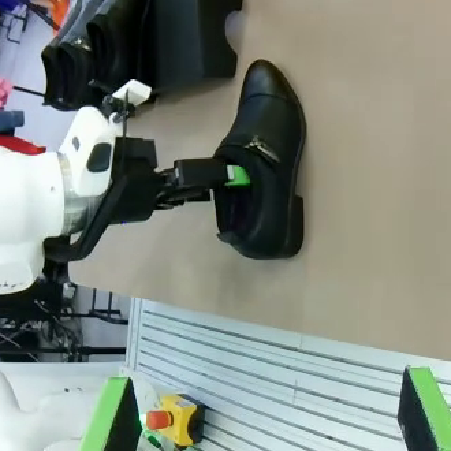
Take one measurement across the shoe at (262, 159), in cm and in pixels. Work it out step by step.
Actual size ≈ 9.1 cm
Endpoints: (222, 158), (299, 160)
Size in pixels = √((299 - 222)² + (160 - 158)²) = 77 px
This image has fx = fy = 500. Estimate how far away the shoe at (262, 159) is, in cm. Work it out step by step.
Depth = focal length · actual size / size in pixels = 500 · 9.1 / 77 = 59.1 cm
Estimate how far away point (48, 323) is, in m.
3.14
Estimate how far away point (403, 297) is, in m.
0.50
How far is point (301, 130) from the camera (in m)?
0.61
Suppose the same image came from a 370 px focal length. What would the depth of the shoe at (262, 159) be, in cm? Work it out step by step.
Depth = focal length · actual size / size in pixels = 370 · 9.1 / 77 = 43.7 cm
